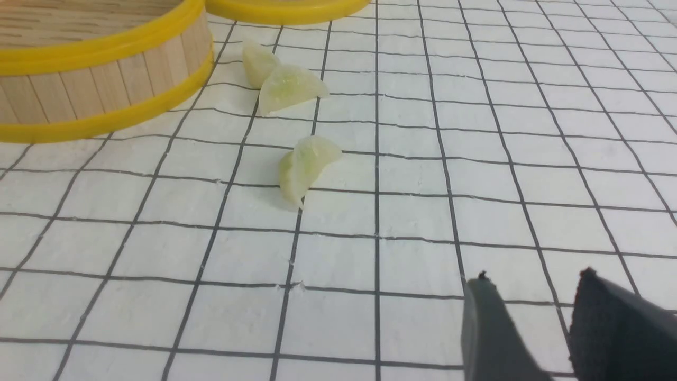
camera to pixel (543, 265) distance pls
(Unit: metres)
0.28 metres
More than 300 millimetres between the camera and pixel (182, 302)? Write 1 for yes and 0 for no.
0
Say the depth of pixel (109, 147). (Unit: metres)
0.33 metres
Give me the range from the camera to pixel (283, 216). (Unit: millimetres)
295 millimetres
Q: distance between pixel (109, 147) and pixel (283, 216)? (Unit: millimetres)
140 millimetres
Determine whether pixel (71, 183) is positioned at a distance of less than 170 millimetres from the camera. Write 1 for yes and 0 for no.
0
